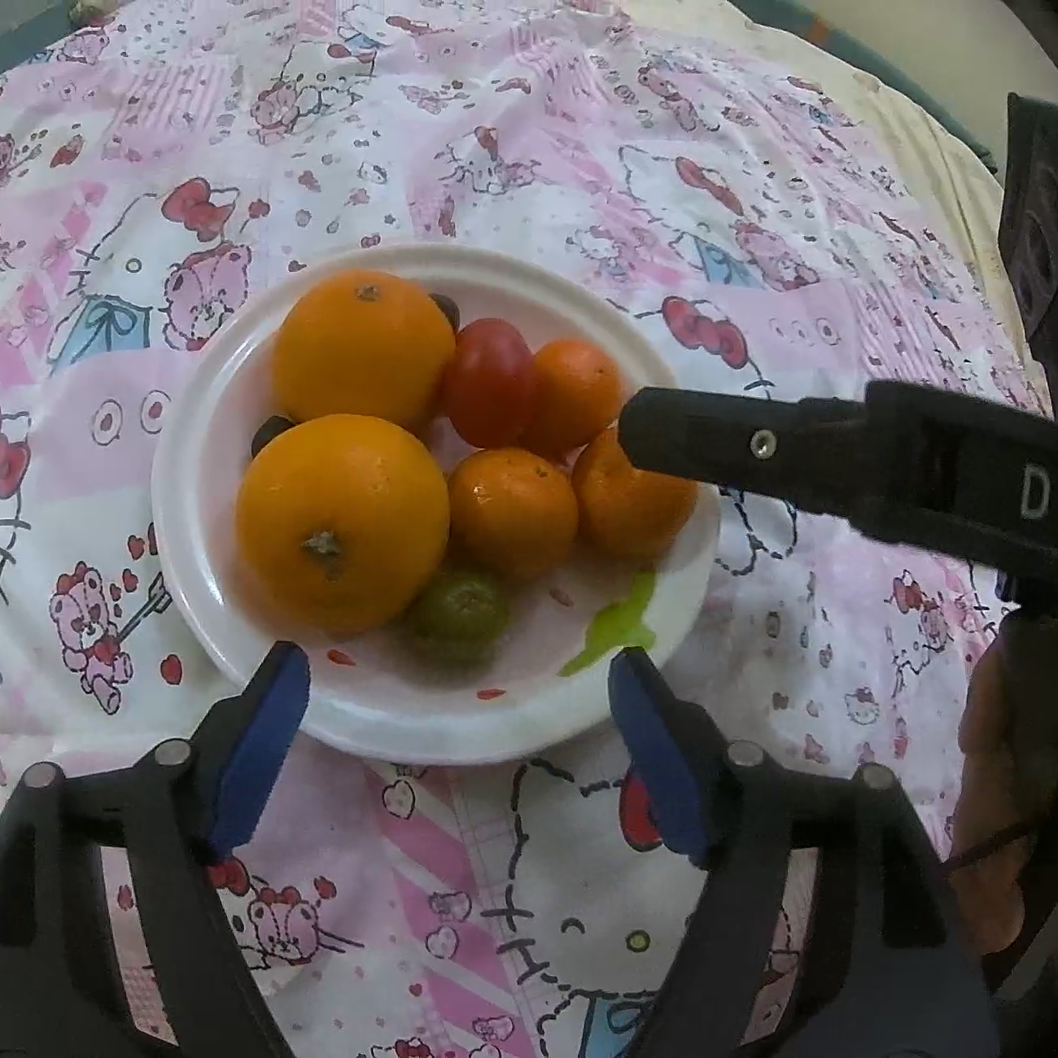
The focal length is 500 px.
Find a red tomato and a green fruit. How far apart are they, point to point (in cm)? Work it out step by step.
Red tomato: pixel (487, 387), depth ~ 14.9 cm
Green fruit: pixel (456, 622), depth ~ 14.4 cm
Gap across the image ~ 7.1 cm
Depth gap = 14.9 - 14.4 = 0.5 cm
Distance = sqrt(gap across the image**2 + depth gap**2) = sqrt(7.1**2 + 0.5**2) = 7.1 cm
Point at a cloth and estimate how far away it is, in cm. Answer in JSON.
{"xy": [180, 155], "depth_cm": 21.8}
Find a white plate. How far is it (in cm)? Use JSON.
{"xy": [374, 706], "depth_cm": 13.6}
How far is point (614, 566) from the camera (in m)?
0.172
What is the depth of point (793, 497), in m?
0.080
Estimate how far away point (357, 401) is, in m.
0.149
